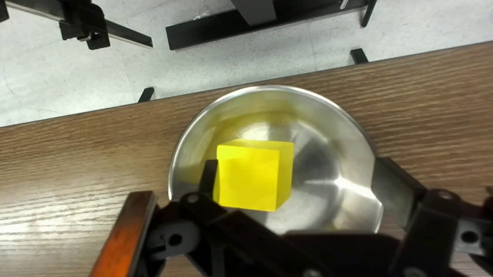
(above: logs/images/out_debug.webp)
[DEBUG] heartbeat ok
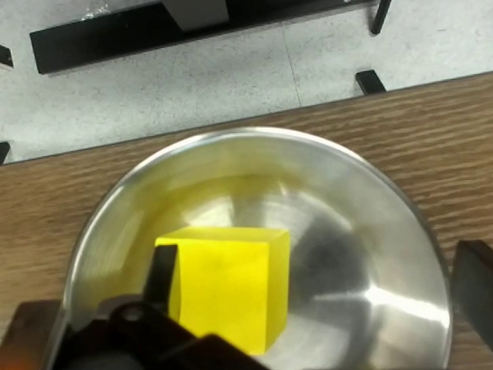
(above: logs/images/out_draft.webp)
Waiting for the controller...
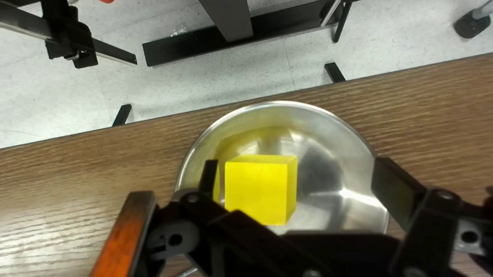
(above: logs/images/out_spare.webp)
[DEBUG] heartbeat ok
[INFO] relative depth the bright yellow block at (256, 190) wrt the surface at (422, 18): -26.3 inches
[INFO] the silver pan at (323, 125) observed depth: 7.2 inches
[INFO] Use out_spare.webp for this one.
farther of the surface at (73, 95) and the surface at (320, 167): The surface at (73, 95)
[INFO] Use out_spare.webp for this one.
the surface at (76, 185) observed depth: 8.6 inches
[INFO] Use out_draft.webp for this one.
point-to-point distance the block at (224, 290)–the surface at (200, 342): 3.0 inches
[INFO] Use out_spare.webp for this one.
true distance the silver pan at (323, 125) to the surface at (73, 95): 38.6 inches
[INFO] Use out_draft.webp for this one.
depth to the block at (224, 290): 6.7 inches
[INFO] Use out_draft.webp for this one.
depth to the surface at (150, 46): 33.6 inches
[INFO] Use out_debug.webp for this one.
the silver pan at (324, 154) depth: 7.6 inches
